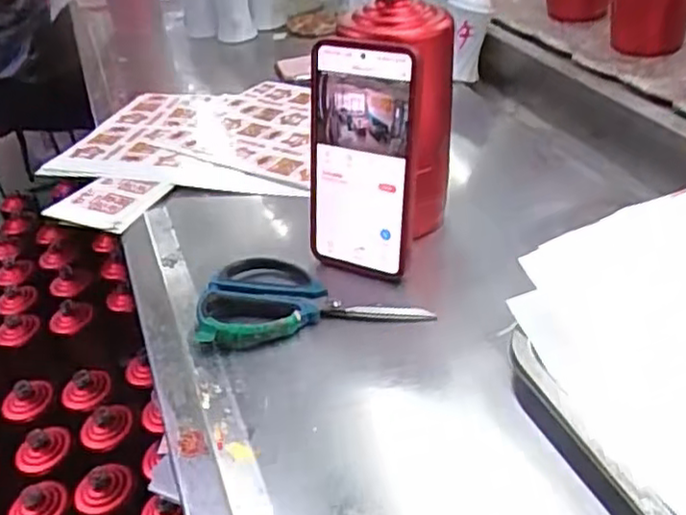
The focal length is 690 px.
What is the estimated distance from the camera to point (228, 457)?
0.40 m

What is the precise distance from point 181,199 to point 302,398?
0.948 ft

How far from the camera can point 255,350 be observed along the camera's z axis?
1.547 ft

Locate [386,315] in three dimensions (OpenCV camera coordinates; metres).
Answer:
(0.031, 0.041, 0.489)

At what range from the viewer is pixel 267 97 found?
2.757 ft

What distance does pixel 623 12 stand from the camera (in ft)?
2.67

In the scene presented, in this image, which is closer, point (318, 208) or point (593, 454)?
point (593, 454)

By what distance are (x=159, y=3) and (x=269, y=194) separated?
2.607ft

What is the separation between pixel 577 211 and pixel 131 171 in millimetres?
425

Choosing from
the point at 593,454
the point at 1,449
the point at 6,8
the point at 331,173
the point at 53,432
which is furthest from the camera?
the point at 6,8

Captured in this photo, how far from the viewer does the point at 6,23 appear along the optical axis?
1.46 meters

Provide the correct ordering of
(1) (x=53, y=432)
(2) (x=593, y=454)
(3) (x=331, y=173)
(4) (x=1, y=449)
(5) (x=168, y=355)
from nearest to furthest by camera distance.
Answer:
(2) (x=593, y=454) → (5) (x=168, y=355) → (3) (x=331, y=173) → (1) (x=53, y=432) → (4) (x=1, y=449)

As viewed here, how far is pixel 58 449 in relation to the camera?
3.198 feet

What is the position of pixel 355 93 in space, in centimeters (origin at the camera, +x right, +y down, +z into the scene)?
(0.9, -11.5, 48.5)

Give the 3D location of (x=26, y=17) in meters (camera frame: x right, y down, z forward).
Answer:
(-0.655, -0.496, 1.428)

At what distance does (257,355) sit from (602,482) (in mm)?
228

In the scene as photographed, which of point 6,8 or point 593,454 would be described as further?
point 6,8

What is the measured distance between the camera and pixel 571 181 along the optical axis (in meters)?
0.63

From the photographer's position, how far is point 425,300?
0.49 metres

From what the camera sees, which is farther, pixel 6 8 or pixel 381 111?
pixel 6 8

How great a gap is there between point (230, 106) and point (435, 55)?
1.293ft

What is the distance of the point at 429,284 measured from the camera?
1.672 feet

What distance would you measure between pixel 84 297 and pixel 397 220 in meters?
0.94
